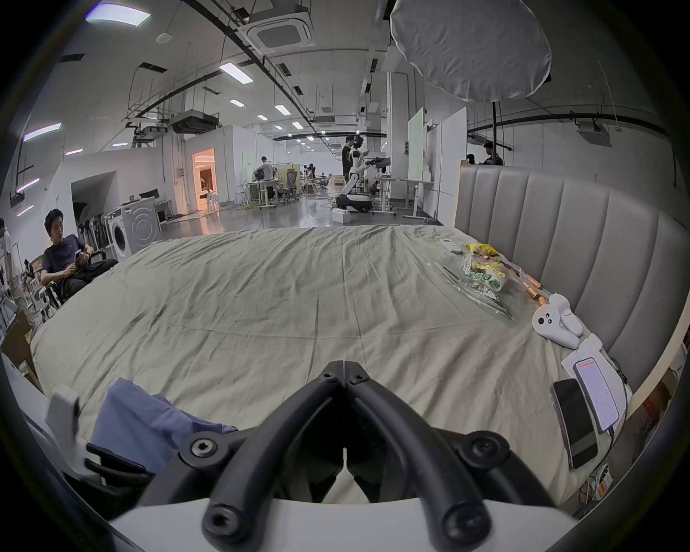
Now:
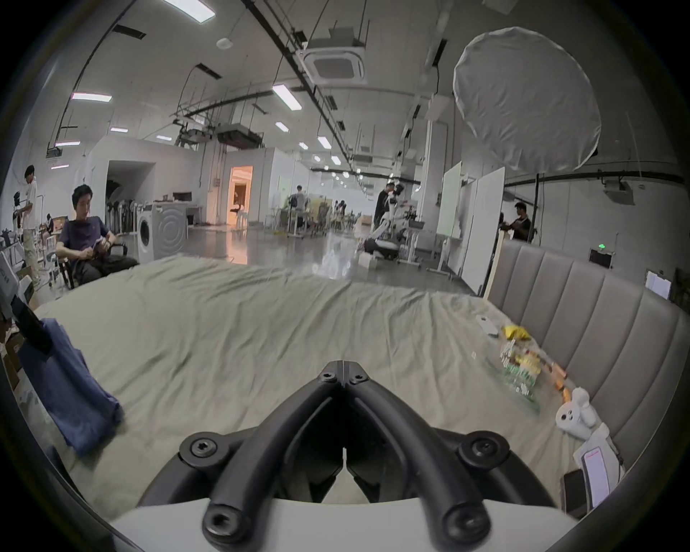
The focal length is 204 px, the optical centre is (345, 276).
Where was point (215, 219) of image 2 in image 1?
[186, 209]
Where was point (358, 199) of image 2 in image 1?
[327, 161]
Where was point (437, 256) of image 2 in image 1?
[412, 203]
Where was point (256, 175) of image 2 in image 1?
[218, 156]
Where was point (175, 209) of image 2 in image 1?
[144, 207]
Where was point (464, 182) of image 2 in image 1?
[429, 128]
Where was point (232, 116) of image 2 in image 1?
[184, 104]
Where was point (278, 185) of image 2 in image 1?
[242, 160]
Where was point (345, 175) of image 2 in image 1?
[310, 138]
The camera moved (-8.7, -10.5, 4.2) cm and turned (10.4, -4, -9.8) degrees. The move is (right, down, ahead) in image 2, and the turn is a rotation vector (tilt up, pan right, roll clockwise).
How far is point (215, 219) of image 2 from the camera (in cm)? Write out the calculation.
Same point in image 1: (186, 209)
Lens distortion: too large to triangulate
Depth ≈ 637.5 cm
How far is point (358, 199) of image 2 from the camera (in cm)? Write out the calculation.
Same point in image 1: (327, 161)
Lens distortion: too large to triangulate
Depth ≈ 695.7 cm
